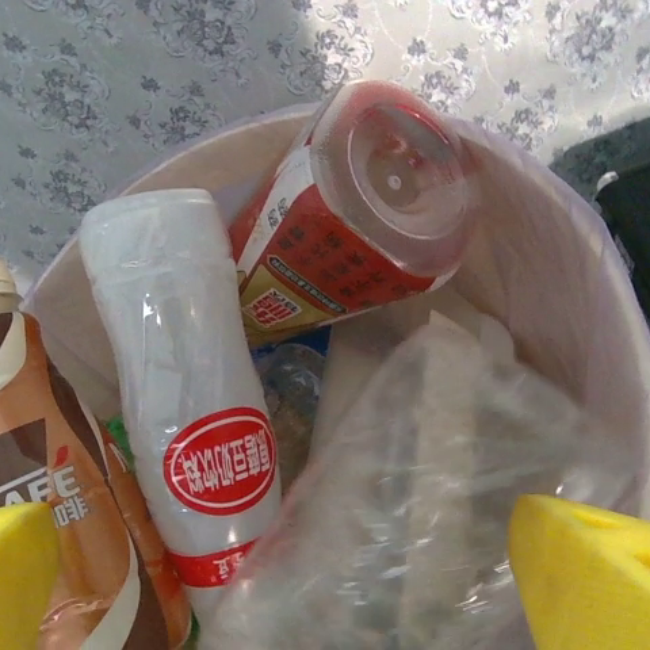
Reading the picture downward from its upper edge, which comes last, the white bottle at (155, 247) or the brown bottle at (30, 443)?
Options: the white bottle | the brown bottle
the brown bottle
If x were measured leftward from the right edge, which of the bin at (542, 270) and the image centre would have the higher x, the centre or the object?
Options: the centre | the object
the centre
When handing tools across in bottom-to-top image order, which of the brown bottle at (30, 443) or the white bottle at (155, 247) passes over first?
Options: the white bottle | the brown bottle
the brown bottle
If the photo were rotated a quarter turn counterclockwise, would the bin at (542, 270) end up nearer the bottom or top?
Options: bottom | top
top
